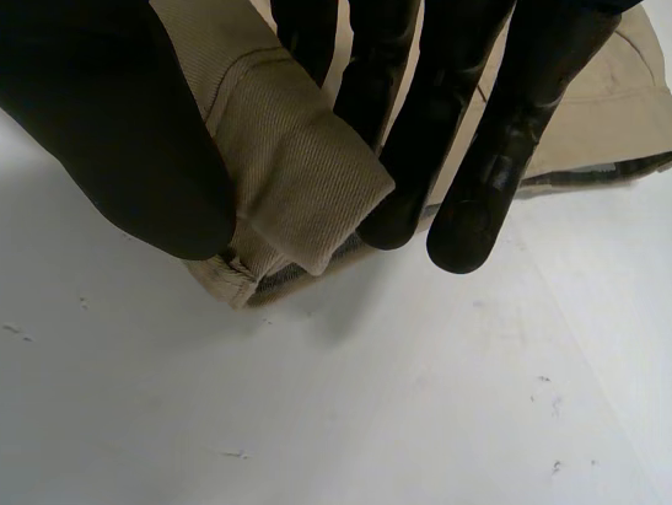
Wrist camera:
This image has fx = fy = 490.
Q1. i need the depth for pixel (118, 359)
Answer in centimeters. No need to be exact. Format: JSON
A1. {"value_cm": 12}

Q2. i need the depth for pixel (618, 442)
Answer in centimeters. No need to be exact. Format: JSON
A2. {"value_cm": 22}

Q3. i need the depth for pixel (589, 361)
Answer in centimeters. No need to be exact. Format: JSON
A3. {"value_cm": 23}

